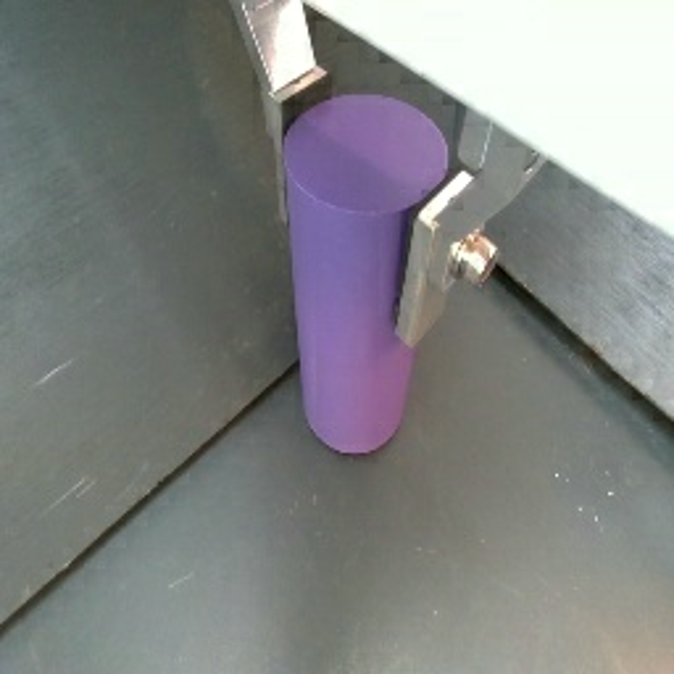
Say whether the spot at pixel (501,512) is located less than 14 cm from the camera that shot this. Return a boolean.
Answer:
false
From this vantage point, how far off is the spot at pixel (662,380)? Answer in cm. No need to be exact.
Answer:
It's about 20 cm away.
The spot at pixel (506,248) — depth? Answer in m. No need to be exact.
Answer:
It's about 0.23 m away.
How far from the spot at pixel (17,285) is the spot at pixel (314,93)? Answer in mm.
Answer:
About 115 mm apart.
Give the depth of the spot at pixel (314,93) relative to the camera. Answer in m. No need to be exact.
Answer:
Estimated at 0.14 m.
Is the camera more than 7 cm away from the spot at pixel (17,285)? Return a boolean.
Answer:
true
